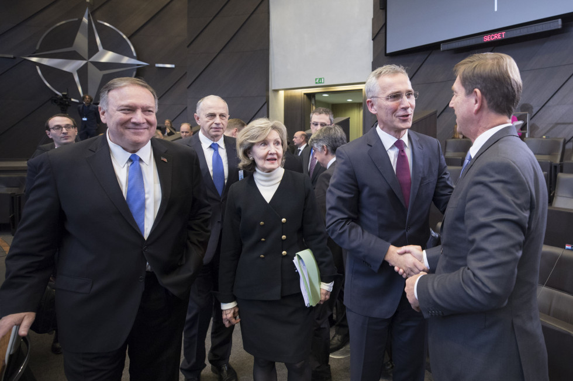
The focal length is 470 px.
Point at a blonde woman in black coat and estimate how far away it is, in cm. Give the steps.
Pixel: (271, 254)
Edge pixels: (265, 119), (276, 378)
Span in pixels = √((276 − 265)² + (378 − 119)²) = 259 px
True span ≈ 104.7 cm
Depth = focal length × true span / span in pixels = 470 × 104.7 / 259 = 190.0 cm
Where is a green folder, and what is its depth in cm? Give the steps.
Pixel: (309, 276)
Edge pixels: (304, 250), (314, 305)
Span in pixels = √((314 − 304)² + (305 − 250)²) = 56 px
True span ≈ 22.1 cm
Depth = focal length × true span / span in pixels = 470 × 22.1 / 56 = 185.5 cm
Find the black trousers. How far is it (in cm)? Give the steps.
Pixel: (139, 343)
Edge pixels: (69, 380), (186, 307)
Span in pixels = √((186 − 69)² + (380 − 307)²) = 138 px
True span ≈ 50.4 cm
Depth = focal length × true span / span in pixels = 470 × 50.4 / 138 = 171.7 cm
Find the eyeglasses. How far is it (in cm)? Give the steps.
Pixel: (400, 96)
Edge pixels: (370, 98), (417, 94)
Span in pixels = √((417 − 370)² + (98 − 94)²) = 47 px
True span ≈ 17.1 cm
Depth = focal length × true span / span in pixels = 470 × 17.1 / 47 = 171.0 cm
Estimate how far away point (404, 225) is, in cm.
171.6
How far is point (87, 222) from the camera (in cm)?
154.4
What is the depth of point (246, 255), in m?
1.900
